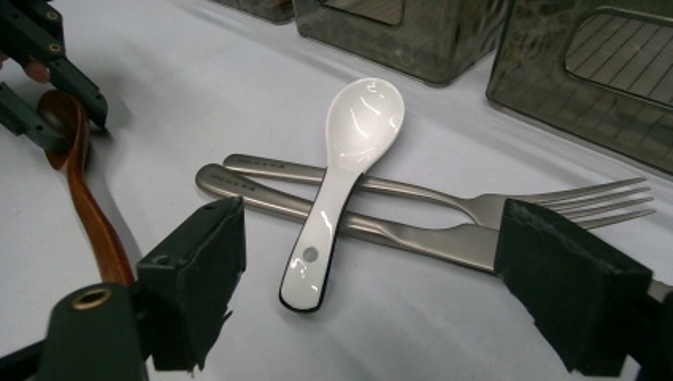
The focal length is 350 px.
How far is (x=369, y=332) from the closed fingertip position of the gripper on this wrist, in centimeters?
4.7

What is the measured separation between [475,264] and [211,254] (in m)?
0.105

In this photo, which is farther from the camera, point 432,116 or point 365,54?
point 365,54

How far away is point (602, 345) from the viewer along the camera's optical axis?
6.2 centimetres

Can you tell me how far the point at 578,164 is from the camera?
0.167 m

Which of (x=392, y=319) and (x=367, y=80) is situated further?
(x=367, y=80)

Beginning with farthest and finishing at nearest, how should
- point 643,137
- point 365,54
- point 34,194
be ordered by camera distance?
1. point 365,54
2. point 34,194
3. point 643,137

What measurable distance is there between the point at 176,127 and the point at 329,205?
0.448 ft

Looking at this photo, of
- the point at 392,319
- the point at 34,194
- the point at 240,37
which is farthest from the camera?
the point at 240,37

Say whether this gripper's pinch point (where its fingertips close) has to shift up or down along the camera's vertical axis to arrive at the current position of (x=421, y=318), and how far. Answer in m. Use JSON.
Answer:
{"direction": "down", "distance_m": 0.040}

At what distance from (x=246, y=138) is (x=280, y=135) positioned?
0.067 ft

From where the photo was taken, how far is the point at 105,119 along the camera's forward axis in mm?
219

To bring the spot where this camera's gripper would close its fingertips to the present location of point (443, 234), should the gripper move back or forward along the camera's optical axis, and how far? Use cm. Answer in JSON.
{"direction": "forward", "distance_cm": 3.4}

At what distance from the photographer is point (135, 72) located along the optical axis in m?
0.286

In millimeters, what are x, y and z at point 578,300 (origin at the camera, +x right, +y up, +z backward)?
(46, -21, -65)

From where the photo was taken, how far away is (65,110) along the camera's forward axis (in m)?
0.212

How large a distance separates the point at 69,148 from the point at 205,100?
87 millimetres

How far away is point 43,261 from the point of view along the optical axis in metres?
0.163

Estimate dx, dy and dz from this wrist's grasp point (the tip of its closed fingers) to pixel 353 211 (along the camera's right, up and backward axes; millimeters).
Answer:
(-1, -4, -51)

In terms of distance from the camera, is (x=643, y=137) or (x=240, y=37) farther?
(x=240, y=37)

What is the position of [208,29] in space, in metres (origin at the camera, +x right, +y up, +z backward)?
(-0.123, 0.155, -0.331)

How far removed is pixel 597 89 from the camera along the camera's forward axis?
0.159 m

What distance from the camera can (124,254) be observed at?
0.155 metres

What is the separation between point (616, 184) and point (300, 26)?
0.247 m

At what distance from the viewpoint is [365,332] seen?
12.5 centimetres

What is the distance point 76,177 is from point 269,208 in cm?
11.5

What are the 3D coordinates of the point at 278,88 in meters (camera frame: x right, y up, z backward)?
(-0.041, 0.072, -0.244)
